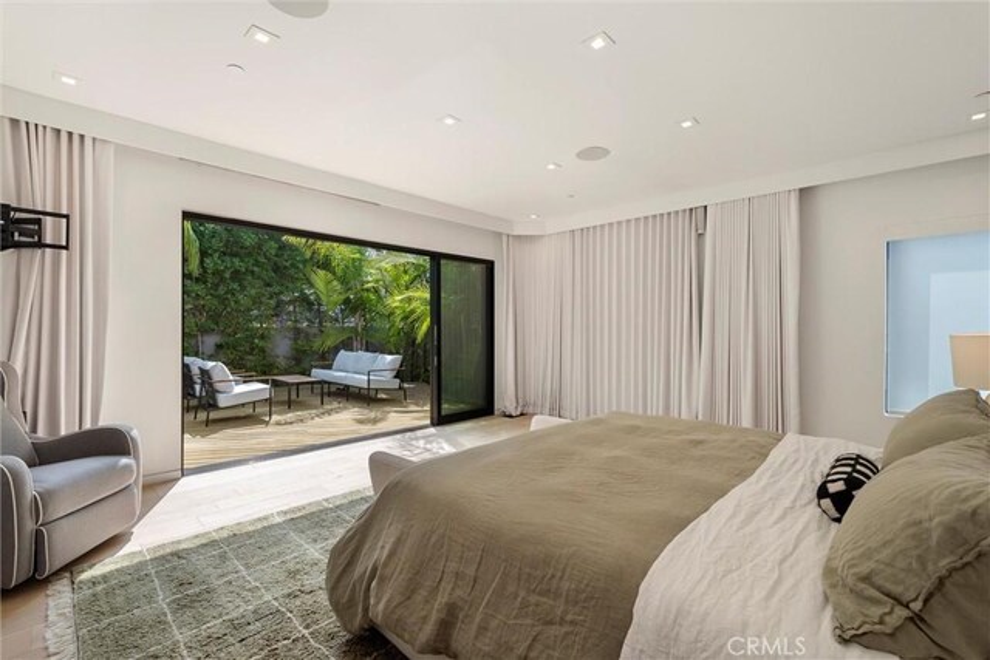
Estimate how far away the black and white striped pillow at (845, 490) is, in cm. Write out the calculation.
Edge pixels: (864, 455), (821, 511)
Actual size: about 21.8 cm
Size in pixels = sqrt((864 - 821)^2 + (511 - 455)^2) = 71 px
Focal length: about 450 px
Distance from the camera = focal length * actual size / size in pixels = 450 * 21.8 / 71 = 138.2 cm
